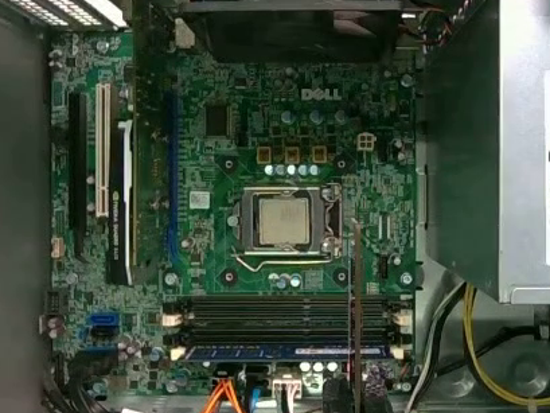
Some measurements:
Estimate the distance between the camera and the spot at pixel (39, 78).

0.358 m

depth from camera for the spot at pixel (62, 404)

0.325 m

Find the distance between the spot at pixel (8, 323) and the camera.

0.327 m

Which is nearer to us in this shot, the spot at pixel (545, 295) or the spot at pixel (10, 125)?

the spot at pixel (545, 295)

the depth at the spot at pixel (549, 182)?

0.206 m

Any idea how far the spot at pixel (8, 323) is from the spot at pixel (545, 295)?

0.293 m

